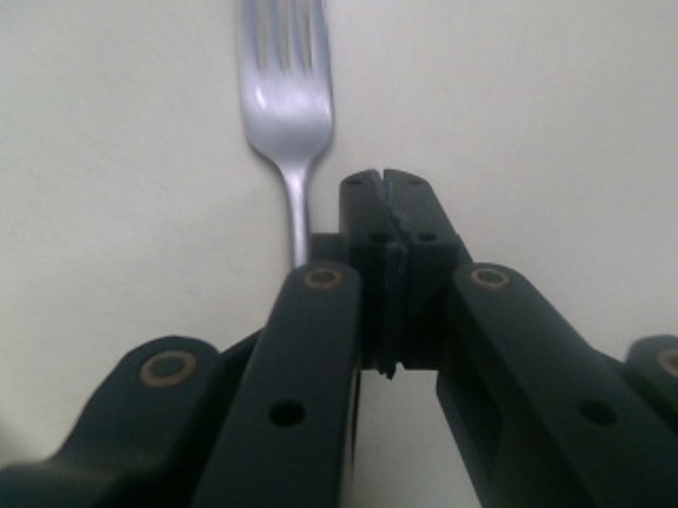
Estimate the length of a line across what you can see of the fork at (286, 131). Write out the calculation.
Real size ≈ 2.3 cm
Edge pixels: (246, 134), (333, 129)
Size in pixels = √((333 - 246)² + (134 - 129)²) = 87 px
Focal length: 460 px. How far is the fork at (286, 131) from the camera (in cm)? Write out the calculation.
Distance = focal length · real size / size in pixels = 460 · 2.3 / 87 = 12.2 cm
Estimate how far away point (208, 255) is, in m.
0.120
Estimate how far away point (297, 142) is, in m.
0.124
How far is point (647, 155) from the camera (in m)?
0.146
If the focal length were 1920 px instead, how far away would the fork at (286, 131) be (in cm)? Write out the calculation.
Distance = focal length · real size / size in pixels = 1920 · 2.3 / 87 = 50.8 cm
